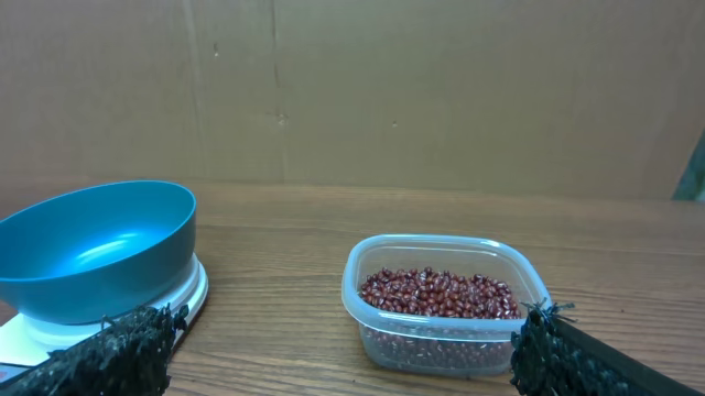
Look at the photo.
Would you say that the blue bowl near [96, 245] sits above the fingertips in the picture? Yes.
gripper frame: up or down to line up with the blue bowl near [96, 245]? down
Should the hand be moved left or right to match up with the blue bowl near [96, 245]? left
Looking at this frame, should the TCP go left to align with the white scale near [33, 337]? Yes.
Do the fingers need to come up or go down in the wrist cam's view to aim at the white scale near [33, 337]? down
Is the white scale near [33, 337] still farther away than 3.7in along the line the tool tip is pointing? Yes.
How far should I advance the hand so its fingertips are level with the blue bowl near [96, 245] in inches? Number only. 9.7
